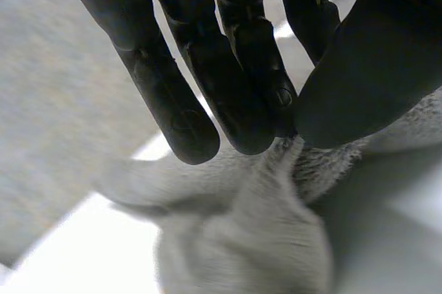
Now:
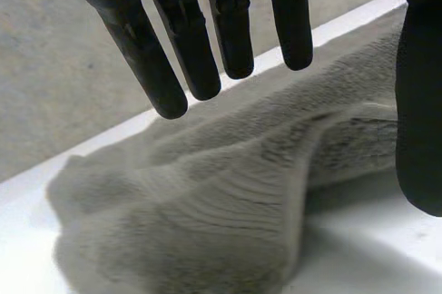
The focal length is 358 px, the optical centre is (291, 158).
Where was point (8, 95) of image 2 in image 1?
[71, 123]
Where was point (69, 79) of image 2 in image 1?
[115, 97]
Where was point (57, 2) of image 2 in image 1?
[88, 30]
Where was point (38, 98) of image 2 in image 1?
[95, 120]
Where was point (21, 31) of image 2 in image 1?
[66, 65]
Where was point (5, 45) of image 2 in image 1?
[58, 81]
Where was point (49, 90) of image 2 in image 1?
[101, 110]
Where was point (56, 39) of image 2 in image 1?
[96, 64]
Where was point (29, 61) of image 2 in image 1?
[79, 89]
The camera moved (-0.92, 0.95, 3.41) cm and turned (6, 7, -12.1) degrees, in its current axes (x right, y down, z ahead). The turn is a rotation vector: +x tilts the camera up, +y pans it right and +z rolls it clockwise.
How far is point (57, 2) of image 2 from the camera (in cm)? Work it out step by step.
Match in image 1: (88, 30)
Lens distortion: small
With the camera's turn undone = (88, 30) rotated by (-6, -7, 12.1) degrees = (65, 18)
Disparity in y = 18 - 2 = 16 px
Pixels from centre = 18 - 158 = -140 px
Depth = (focal length * move down - pixels from centre * move ahead) / disparity = (358 * 0.95 - (-140) * 3.41) / 16 = (340.1 - (-477.4)) / 16 = 817.5 / 16 = 51.1 cm
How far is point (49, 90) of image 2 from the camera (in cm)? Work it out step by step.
Match in image 1: (101, 110)
Lens distortion: small
With the camera's turn undone = (101, 110) rotated by (-6, -7, 12.1) degrees = (56, 100)
Disparity in y = 100 - 90 = 10 px
Pixels from centre = 100 - 158 = -58 px
Depth = (focal length * move down - pixels from centre * move ahead) / disparity = (358 * 0.95 - (-58) * 3.41) / 10 = (340.1 - (-197.78)) / 10 = 537.88 / 10 = 53.8 cm
